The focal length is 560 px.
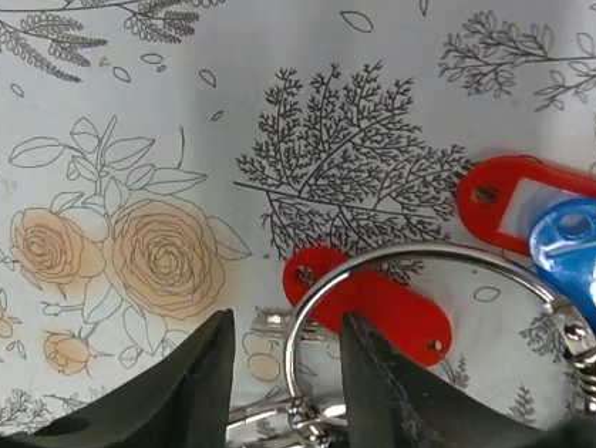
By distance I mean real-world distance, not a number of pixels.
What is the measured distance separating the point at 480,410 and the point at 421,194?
0.222 ft

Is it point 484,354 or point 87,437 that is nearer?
point 87,437

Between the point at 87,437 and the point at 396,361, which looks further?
the point at 396,361

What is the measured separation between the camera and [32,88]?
0.158 m

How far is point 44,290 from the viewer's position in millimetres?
182

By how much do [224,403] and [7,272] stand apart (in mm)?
101

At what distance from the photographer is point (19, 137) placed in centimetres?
16.4

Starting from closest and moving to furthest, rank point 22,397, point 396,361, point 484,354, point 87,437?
point 87,437, point 396,361, point 484,354, point 22,397

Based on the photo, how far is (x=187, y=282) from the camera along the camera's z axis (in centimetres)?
16.6

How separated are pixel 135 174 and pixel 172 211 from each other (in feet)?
0.048

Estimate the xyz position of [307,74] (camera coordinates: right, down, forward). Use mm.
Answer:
(2, -36, 137)

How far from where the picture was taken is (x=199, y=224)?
0.158 meters

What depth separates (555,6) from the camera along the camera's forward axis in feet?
0.392

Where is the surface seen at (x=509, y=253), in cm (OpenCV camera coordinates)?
(5.3, 0.8, 13.9)

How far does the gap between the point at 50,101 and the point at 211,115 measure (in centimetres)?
4.9

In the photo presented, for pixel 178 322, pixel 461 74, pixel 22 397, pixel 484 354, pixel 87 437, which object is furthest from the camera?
pixel 22 397

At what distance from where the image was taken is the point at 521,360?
0.147 meters

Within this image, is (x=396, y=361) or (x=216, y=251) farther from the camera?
(x=216, y=251)

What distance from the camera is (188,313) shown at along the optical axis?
0.556ft

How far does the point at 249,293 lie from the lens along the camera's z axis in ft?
0.530

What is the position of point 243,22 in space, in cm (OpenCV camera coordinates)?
(-1.3, -4.9, 13.7)

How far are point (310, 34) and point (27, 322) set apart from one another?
13.6cm

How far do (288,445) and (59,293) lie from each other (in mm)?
90
